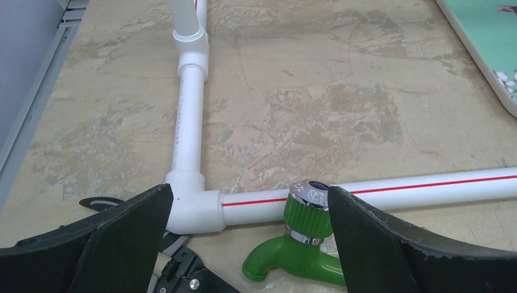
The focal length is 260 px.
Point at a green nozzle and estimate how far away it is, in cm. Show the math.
Position in the image: (289, 253)
Edge pixels: (293, 275), (298, 182)
Size in the image = sqrt((298 - 293)^2 + (275 - 182)^2) = 93 px
True size: about 6.6 cm
Depth = focal length * true size / size in the image = 260 * 6.6 / 93 = 18.5 cm
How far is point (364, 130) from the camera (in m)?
0.27
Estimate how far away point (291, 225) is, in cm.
17.4
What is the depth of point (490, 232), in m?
0.22
